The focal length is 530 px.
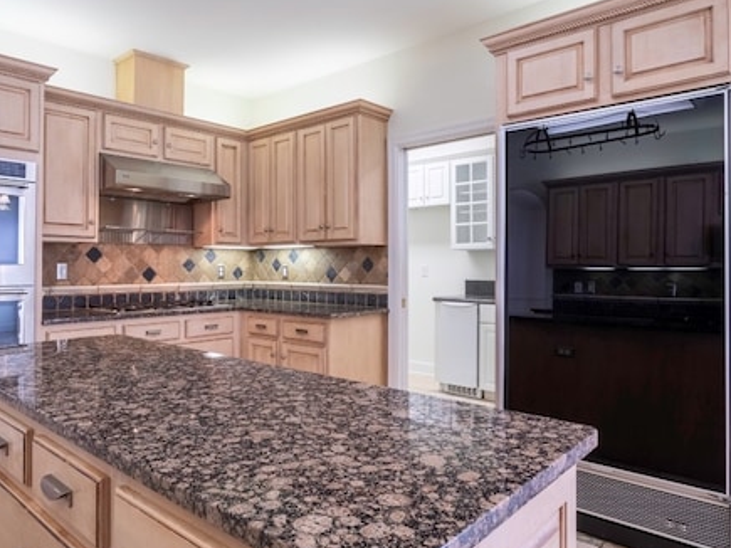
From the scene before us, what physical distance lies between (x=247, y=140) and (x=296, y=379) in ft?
11.7

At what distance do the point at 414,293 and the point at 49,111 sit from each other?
4.10m

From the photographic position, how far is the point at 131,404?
1.13 m

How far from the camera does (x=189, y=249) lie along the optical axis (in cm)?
455

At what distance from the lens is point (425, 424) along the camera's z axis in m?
1.07

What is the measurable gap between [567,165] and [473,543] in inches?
89.4

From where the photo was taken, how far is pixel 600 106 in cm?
251

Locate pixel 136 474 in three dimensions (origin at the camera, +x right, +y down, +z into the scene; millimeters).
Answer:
(-355, 311, 801)

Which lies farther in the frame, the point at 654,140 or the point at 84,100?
the point at 84,100

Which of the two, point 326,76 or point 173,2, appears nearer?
point 173,2

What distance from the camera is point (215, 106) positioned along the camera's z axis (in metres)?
4.79

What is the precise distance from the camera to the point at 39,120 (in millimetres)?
3007

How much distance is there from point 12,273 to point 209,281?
1931 millimetres

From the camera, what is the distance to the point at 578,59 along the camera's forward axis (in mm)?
2545

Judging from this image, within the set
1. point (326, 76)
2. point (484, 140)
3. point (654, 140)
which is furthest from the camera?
point (484, 140)

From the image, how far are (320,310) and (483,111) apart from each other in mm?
1800

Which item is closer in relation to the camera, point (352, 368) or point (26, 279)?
point (26, 279)

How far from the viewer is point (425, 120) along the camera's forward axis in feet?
12.6

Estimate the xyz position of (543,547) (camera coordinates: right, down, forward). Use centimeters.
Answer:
(28, 44, 90)

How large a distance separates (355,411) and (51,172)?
3161mm

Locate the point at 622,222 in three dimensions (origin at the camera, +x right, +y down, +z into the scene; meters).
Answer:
(1.13, -0.23, 2.44)

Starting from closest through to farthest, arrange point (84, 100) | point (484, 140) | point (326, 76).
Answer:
1. point (84, 100)
2. point (326, 76)
3. point (484, 140)

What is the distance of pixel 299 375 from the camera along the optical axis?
58.8 inches
